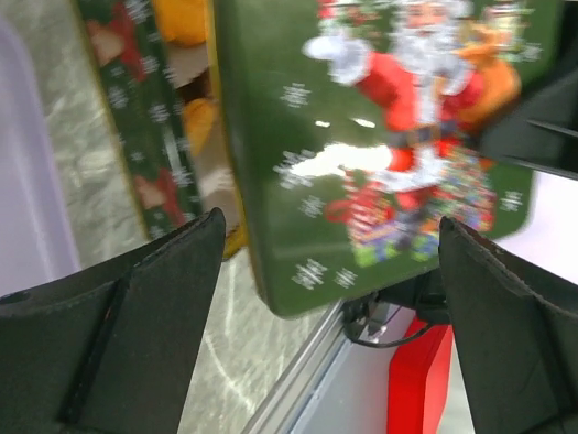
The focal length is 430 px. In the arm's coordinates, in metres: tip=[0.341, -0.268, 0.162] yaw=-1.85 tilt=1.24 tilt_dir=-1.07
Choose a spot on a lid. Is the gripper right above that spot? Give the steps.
Lid: at (350, 131)
Spot straight below the gripper: (69, 185)
Gap right in the image: about 0.034 m
Gap up in the image: about 0.030 m
Image right, in the arm's axes = (cos(yaw), sin(yaw)) = (cos(-1.85), sin(-1.85)) = (-0.276, -0.961)
Image up, in the arm's axes = (-sin(yaw), cos(yaw)) = (0.961, -0.276)
Move = gap right * image right + gap up * image up = 0.034 * (-0.276, -0.961) + 0.030 * (0.961, -0.276) = (0.019, -0.041) m
New position = tip + move = (0.341, -0.268) + (0.019, -0.041) = (0.360, -0.309) m
Distance to move = sqrt(0.019^2 + (-0.041)^2) = 0.045 m
Lined up (within 0.02 m)? 0.045 >= 0.02, so no
